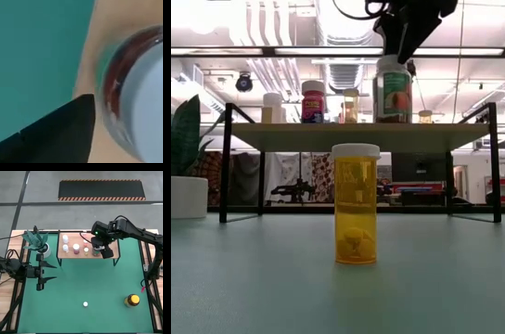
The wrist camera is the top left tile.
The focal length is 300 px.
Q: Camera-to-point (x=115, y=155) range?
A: 22.3 centimeters.
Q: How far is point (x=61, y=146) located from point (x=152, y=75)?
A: 3.2 centimeters.
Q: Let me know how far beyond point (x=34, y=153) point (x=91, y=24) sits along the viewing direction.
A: 13.5 centimeters.
